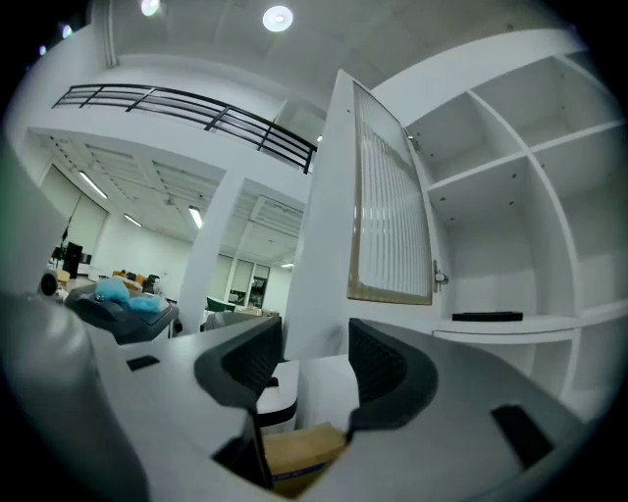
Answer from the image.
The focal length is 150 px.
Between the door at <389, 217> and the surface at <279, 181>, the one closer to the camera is the door at <389, 217>.
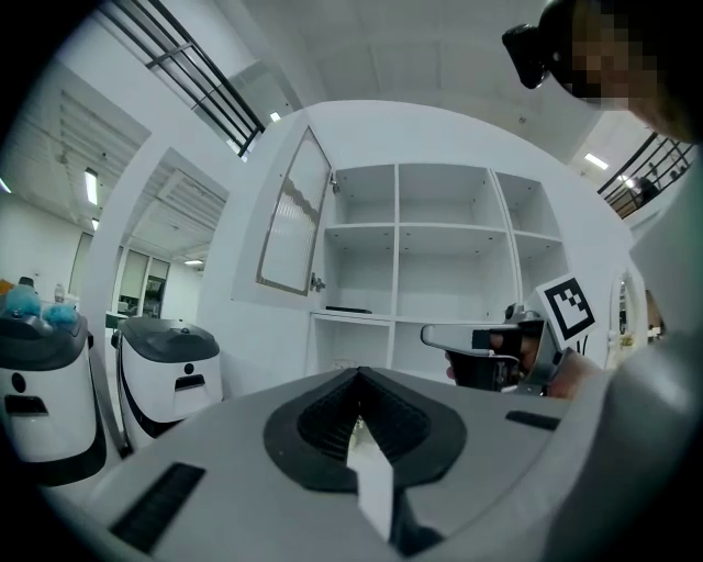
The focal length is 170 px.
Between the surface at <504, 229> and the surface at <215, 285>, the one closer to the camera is the surface at <504, 229>.
